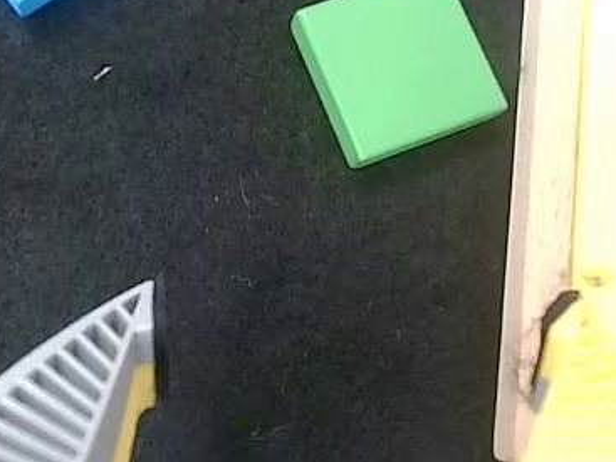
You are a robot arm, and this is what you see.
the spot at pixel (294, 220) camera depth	0.161 m.
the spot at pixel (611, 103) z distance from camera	0.175 m.
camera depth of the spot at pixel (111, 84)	0.156 m.
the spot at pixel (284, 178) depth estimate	0.162 m.
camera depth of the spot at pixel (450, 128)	0.163 m.
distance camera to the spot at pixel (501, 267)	0.169 m.
